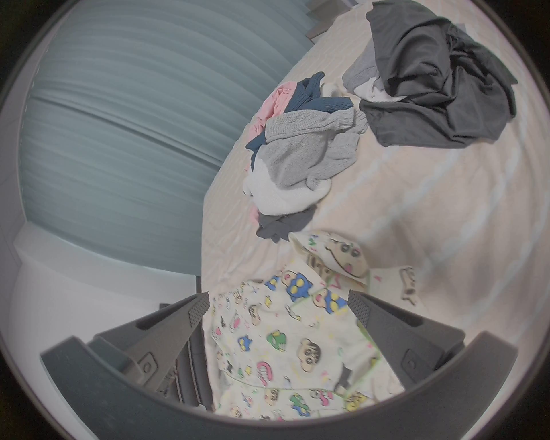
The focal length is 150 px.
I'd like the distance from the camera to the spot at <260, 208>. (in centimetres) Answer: about 28.8 cm
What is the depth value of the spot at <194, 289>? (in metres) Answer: about 1.775 m
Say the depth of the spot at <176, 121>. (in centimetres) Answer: about 83.6 cm
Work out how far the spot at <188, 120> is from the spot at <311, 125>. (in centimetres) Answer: about 111.5 cm
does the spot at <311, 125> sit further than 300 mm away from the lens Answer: no
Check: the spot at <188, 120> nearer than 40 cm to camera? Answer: no
